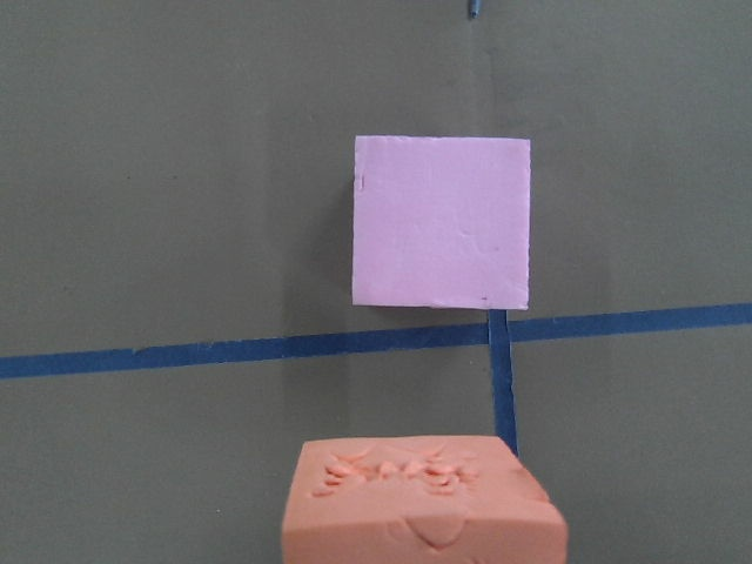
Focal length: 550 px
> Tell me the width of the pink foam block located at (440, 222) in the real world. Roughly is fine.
6 centimetres
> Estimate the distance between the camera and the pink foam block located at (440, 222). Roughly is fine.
19 centimetres
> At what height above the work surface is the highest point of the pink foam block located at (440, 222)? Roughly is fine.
6 centimetres
